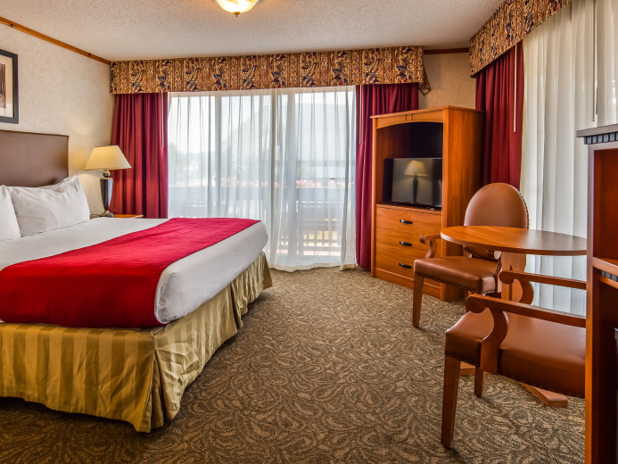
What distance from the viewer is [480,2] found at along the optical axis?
3.39 meters

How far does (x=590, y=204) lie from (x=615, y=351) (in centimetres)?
39

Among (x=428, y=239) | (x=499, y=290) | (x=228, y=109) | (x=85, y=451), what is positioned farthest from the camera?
(x=228, y=109)

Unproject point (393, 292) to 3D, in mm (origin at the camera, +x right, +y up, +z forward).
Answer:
(831, -593, 4049)

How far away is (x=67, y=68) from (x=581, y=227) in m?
4.95

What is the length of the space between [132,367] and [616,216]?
186 cm

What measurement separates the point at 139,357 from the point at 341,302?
221 centimetres

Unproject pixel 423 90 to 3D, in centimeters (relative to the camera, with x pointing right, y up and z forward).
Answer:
(132, 164, 477)

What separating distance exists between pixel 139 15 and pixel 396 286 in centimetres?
352

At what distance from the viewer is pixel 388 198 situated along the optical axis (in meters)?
4.72

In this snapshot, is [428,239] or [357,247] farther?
[357,247]

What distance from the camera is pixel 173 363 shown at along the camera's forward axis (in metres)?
1.92

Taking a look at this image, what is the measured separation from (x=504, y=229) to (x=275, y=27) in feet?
9.19

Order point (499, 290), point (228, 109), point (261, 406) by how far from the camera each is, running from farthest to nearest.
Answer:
1. point (228, 109)
2. point (499, 290)
3. point (261, 406)

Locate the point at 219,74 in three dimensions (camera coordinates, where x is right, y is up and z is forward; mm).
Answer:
(-1094, 1925, 4940)

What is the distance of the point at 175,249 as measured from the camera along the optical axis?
91.6 inches

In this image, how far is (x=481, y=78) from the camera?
14.0 feet

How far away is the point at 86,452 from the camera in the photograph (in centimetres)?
165

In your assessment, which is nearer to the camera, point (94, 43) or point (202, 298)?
point (202, 298)

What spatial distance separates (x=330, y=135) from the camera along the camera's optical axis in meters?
4.98

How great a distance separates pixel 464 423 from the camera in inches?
75.2

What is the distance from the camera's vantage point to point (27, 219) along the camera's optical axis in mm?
3101

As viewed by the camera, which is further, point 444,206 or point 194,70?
point 194,70
